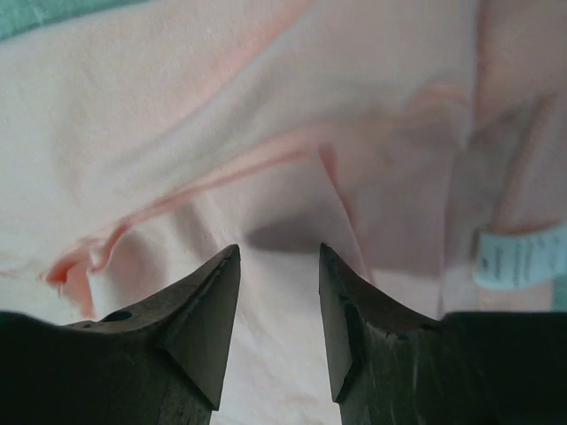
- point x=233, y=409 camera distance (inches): 9.0
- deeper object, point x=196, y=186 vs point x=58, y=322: point x=58, y=322
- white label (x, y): x=523, y=257
